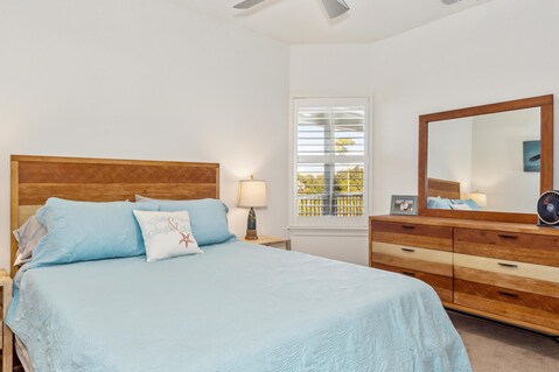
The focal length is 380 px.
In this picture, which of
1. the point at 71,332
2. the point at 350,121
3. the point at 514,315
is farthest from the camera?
the point at 350,121

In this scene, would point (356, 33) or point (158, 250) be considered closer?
point (158, 250)

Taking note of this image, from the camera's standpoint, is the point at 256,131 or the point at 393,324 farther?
the point at 256,131

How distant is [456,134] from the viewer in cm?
346

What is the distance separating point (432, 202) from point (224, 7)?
2.60 meters

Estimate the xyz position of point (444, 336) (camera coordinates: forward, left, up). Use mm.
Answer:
(1770, -752, -689)

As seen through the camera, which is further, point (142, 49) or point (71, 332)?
point (142, 49)

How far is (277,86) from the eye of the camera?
4126mm

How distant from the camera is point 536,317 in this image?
256 centimetres

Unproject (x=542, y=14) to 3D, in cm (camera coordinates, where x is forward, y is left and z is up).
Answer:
(301, -203, 133)

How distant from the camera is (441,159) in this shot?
356cm

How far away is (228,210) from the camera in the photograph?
12.1 ft

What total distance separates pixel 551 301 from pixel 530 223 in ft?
2.17

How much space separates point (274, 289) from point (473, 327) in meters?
2.25

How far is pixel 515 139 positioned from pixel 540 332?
4.76 ft

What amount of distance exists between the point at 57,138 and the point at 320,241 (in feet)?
8.83

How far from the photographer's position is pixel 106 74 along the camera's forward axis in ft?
9.61

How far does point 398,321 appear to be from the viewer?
1.59 m

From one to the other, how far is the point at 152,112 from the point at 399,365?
263 centimetres

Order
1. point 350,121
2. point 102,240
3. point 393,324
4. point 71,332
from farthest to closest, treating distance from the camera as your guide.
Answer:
point 350,121 → point 102,240 → point 393,324 → point 71,332

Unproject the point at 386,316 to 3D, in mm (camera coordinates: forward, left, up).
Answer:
(1563, -434, -530)

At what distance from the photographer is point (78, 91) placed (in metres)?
2.79

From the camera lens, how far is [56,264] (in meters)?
2.12
